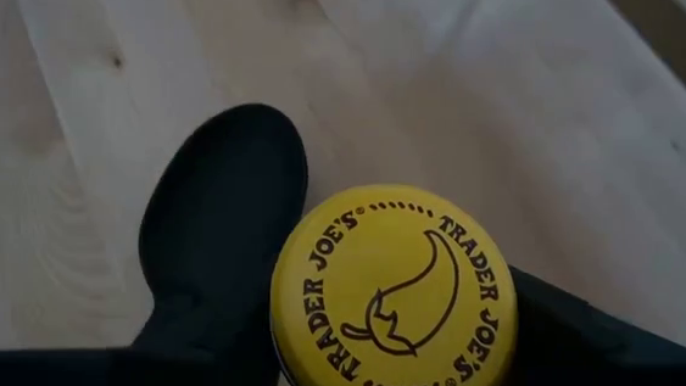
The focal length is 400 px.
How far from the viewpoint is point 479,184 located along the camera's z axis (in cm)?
24.4

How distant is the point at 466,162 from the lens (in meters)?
0.249

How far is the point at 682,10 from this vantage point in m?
0.341

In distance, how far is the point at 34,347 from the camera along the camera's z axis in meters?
0.180

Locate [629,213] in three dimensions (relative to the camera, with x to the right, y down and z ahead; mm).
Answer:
(185, 13, 254)

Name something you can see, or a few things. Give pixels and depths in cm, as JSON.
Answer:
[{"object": "yellow jar", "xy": [391, 300], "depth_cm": 7.9}, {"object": "lid", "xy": [352, 244], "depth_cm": 8.4}]

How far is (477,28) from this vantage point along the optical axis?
0.294 meters

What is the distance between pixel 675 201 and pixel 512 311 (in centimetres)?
26.5

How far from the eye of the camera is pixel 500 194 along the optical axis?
0.244 m

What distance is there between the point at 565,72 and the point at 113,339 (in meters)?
0.332

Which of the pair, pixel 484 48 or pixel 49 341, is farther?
pixel 484 48

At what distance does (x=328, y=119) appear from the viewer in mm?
244

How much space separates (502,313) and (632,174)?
252mm

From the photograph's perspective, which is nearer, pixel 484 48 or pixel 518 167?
pixel 518 167

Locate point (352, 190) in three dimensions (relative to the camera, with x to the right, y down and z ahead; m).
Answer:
(0.002, -0.001, 0.090)

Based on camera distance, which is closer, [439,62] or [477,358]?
[477,358]

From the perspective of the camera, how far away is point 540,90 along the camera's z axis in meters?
0.281

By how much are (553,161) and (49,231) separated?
0.963 ft
